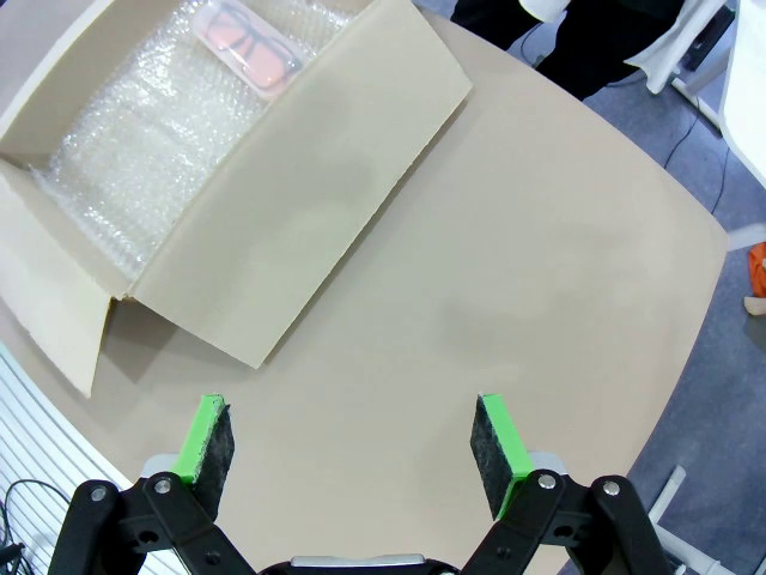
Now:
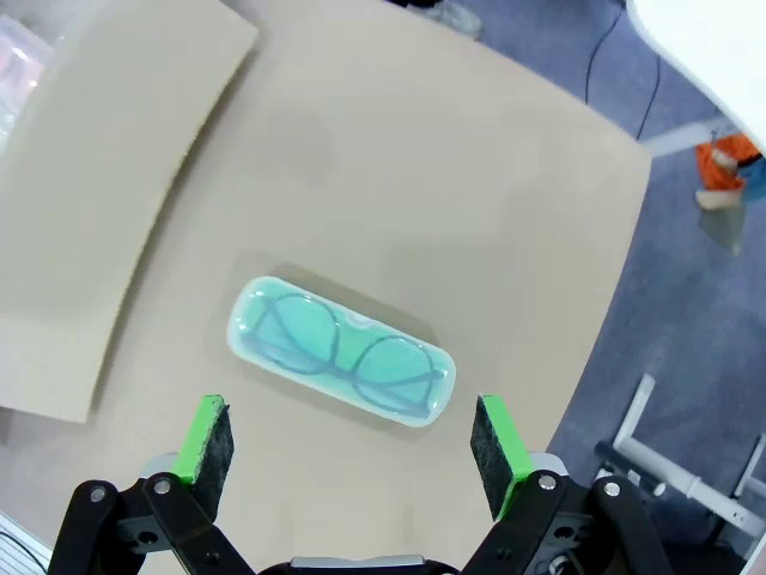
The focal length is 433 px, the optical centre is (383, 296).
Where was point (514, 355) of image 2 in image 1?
[624, 373]
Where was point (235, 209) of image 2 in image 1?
[435, 216]
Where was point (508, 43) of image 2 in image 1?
hidden
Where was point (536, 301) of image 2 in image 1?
[644, 334]
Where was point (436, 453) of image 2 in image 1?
[556, 447]
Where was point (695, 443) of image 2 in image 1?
[713, 540]
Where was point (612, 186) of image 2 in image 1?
[701, 256]
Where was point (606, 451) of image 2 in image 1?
hidden
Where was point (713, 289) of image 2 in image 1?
[750, 392]
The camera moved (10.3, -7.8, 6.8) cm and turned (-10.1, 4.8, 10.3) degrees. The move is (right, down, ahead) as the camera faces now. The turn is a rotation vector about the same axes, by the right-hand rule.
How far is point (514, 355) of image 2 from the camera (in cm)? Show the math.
In image 1: (624, 373)
Lens distortion: too large to triangulate
Depth by eye ≈ 32.8 cm
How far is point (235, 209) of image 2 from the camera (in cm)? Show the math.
In image 1: (435, 216)
Lens distortion: too large to triangulate
Depth by eye ≈ 29.8 cm
